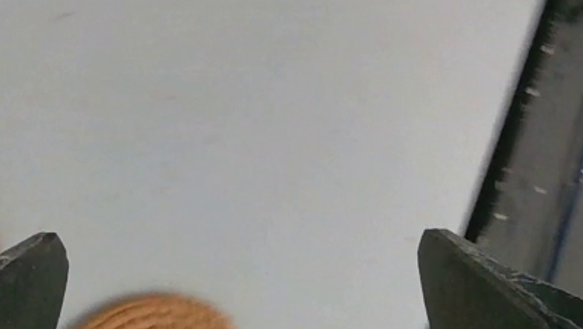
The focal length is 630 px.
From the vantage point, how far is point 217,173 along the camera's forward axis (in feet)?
0.960

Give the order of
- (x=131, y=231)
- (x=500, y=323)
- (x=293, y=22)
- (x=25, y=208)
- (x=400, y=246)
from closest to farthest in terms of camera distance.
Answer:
(x=500, y=323) < (x=25, y=208) < (x=131, y=231) < (x=293, y=22) < (x=400, y=246)

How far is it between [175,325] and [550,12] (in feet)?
1.028

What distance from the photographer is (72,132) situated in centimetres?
26.0

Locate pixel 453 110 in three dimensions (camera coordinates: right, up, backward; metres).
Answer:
(0.092, 0.031, -0.372)

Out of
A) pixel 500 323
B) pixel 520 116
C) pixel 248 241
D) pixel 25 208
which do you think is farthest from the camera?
pixel 520 116

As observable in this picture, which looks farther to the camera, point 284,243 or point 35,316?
point 284,243

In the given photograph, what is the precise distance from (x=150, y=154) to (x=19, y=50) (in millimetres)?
70

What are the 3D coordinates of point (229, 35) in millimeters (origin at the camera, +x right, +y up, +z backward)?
(-30, 62, -301)

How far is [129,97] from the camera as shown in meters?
0.274

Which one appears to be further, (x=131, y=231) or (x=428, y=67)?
(x=428, y=67)

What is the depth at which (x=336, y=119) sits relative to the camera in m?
0.330

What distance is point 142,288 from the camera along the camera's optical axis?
0.887ft

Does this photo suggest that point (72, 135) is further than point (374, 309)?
No

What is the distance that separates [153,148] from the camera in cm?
27.8

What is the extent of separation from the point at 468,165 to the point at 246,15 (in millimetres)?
159

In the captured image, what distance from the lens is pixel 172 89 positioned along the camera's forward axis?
0.933 ft

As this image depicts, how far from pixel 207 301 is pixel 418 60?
0.590ft

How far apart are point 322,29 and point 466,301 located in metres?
0.231

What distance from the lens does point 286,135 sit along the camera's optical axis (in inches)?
12.35

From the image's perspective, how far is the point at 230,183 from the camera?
0.971ft

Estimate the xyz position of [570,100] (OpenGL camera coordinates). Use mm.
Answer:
(179, 42, -421)

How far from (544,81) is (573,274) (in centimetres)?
12.3
